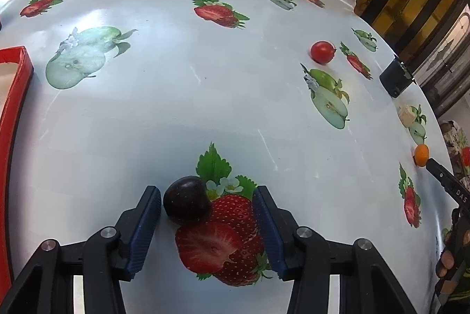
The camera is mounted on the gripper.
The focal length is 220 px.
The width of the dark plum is 25 mm.
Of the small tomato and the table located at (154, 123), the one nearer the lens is the table.
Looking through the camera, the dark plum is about 109 mm away.
